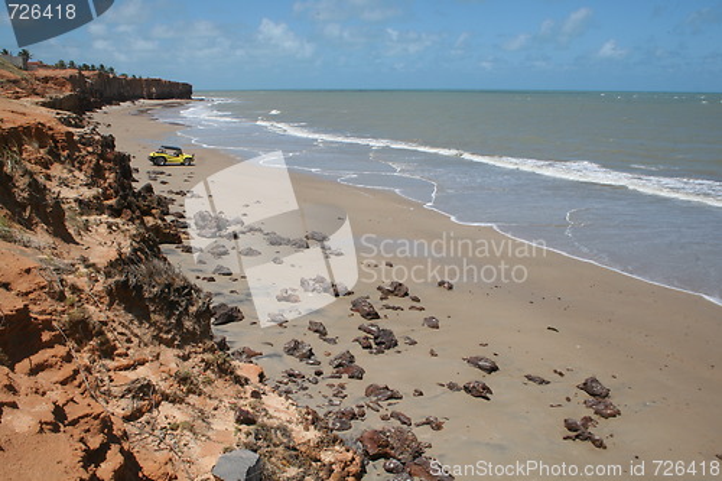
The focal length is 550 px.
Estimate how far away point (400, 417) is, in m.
7.801
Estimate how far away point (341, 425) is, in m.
7.445
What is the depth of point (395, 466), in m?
6.715
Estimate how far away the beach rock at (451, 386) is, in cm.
883.6
